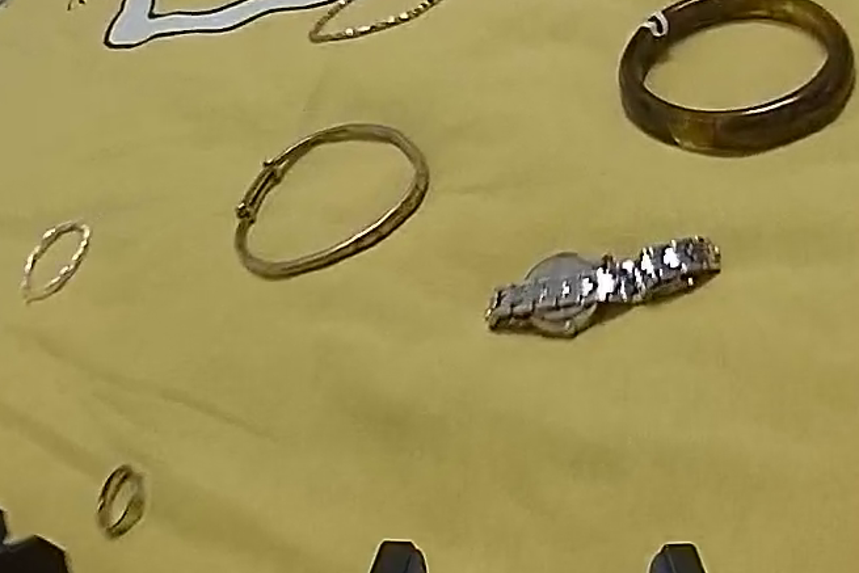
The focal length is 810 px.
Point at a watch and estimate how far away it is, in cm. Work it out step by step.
Position in the image: (601, 282)
Opposite edges: (488, 325), (709, 239)
Apparent size = sqrt((709 - 488)^2 + (325 - 239)^2) = 237 px
Real size ≈ 6.1 cm
Depth = focal length * real size / apparent size = 810 * 6.1 / 237 = 20.8 cm
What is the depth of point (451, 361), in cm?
20.6
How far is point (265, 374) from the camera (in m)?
0.222
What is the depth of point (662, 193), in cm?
22.0
